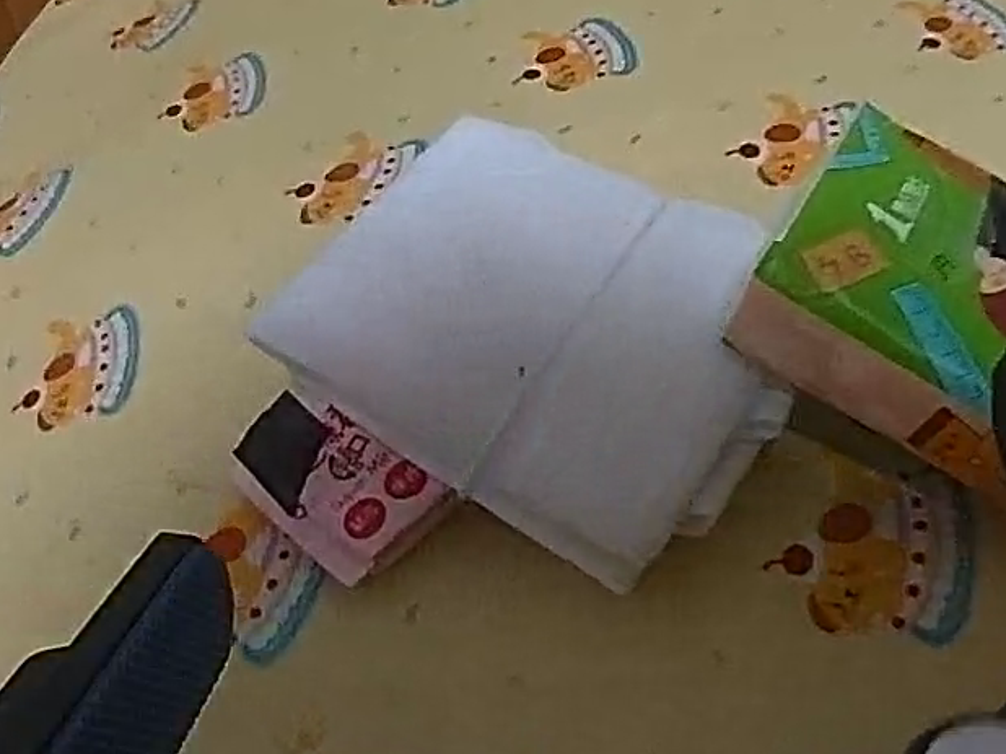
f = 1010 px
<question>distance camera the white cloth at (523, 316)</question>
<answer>Roughly 176mm.</answer>
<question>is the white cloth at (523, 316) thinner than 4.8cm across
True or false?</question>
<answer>False.</answer>
